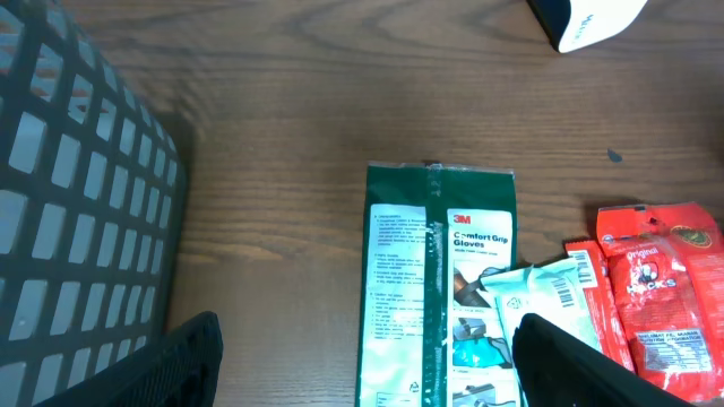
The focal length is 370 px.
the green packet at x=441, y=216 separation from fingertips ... 25.0 centimetres.
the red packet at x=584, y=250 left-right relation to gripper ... Right.
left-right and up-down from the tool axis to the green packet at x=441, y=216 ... 7.0 centimetres right / 8.5 centimetres down.
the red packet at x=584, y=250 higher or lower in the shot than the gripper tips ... Higher.
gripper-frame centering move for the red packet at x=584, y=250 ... 19.4 centimetres right / 10.7 centimetres down.
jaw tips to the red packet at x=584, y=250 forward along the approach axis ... 20.1 centimetres.
